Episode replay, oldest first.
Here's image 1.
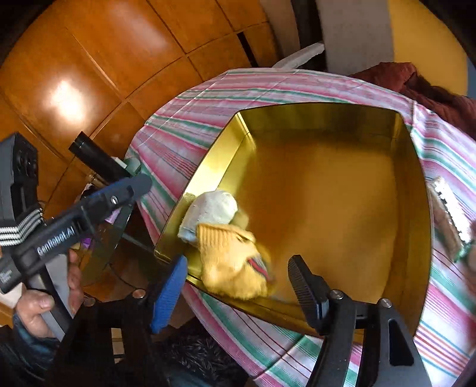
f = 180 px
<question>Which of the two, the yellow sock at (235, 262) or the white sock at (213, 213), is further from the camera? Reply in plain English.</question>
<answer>The white sock, I'd say.</answer>
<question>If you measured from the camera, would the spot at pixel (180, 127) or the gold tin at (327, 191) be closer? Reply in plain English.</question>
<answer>The gold tin at (327, 191), by the look of it.</answer>
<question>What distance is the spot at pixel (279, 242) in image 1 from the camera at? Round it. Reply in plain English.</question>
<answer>About 20 cm from the camera.</answer>
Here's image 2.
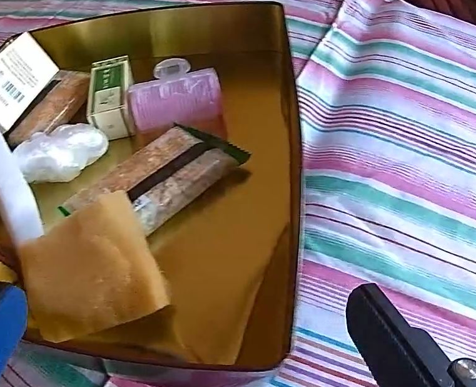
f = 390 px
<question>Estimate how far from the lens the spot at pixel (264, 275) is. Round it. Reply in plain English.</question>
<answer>Somewhere near 21 cm.</answer>
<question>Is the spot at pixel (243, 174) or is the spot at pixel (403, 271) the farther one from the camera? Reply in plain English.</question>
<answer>The spot at pixel (243, 174), it's more distant.</answer>
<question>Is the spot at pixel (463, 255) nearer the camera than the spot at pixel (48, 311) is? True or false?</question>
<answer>False.</answer>
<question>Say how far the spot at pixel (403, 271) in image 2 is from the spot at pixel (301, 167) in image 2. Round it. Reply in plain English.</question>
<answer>Around 9 cm.</answer>
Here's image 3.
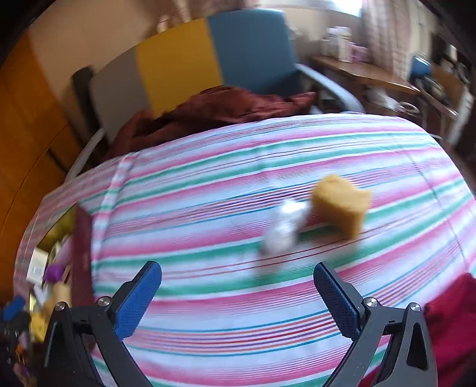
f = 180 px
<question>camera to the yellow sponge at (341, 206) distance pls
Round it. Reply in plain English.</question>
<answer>Looks like 18 cm.</answer>
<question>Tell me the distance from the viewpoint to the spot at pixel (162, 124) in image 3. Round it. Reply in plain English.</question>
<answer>The depth is 50 cm.</answer>
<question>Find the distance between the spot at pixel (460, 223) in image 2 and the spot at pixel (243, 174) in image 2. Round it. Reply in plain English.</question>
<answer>My estimate is 15 cm.</answer>
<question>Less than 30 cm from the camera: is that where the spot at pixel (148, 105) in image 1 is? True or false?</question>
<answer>False.</answer>
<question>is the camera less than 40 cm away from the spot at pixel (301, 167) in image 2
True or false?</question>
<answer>True.</answer>
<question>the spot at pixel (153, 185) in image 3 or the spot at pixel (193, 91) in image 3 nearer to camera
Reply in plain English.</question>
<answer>the spot at pixel (153, 185) in image 3</answer>
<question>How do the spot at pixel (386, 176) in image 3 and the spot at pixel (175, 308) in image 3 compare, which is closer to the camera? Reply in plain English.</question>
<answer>Should be the spot at pixel (175, 308) in image 3.</answer>
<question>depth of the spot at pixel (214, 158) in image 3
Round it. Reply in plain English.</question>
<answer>I'd say 33 cm.</answer>
